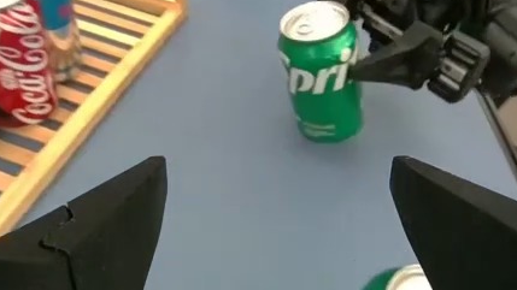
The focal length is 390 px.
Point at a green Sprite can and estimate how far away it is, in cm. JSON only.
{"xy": [318, 34], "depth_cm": 30.7}
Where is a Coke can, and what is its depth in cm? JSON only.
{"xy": [0, 35], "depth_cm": 28.5}
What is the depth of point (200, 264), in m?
0.30
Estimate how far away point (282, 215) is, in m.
0.34
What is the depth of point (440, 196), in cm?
8.3
